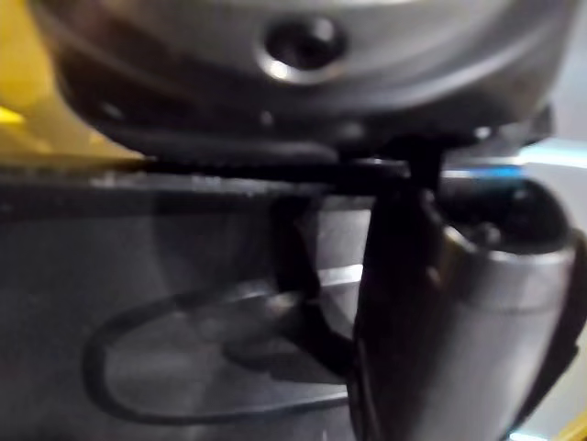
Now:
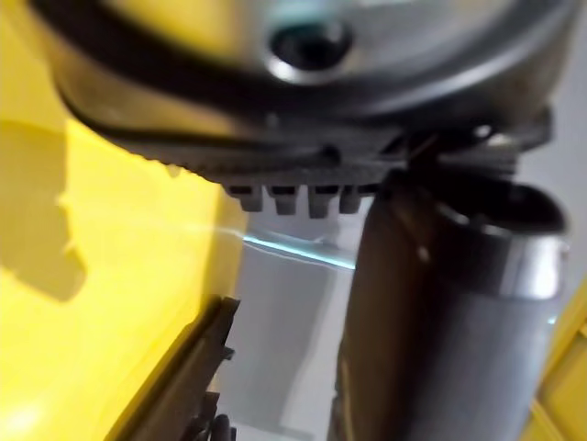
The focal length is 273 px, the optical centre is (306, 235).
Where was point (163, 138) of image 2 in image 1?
on the gripper
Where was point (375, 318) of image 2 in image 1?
on the gripper
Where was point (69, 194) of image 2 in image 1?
out of view
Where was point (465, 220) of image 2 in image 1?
on the gripper
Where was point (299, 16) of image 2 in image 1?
moved
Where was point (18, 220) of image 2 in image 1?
out of view
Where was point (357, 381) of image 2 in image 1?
on the gripper
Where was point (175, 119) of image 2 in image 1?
moved
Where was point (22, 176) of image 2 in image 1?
out of view
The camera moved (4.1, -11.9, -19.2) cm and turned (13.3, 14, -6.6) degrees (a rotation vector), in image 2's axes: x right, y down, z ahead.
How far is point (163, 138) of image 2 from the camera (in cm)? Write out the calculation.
Same point in image 1: it moves with the camera, so can't triangulate
Estimated depth ≈ 5.5 cm
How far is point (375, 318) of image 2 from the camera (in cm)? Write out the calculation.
Same point in image 1: it moves with the camera, so can't triangulate
Estimated depth ≈ 6.3 cm
